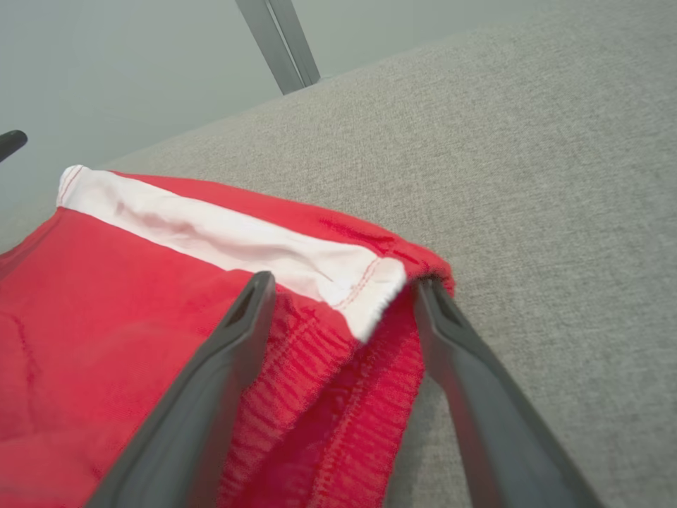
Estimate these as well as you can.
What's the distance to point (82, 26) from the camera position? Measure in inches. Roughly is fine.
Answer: It's 19 in away.
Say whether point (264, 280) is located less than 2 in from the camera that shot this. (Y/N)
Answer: N
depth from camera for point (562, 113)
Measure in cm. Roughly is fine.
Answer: Its depth is about 16 cm.
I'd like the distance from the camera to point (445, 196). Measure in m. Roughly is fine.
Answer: Estimated at 0.15 m.
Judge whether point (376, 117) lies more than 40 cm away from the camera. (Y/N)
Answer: N
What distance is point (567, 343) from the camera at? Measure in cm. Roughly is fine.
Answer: Point (567, 343) sits about 10 cm away.
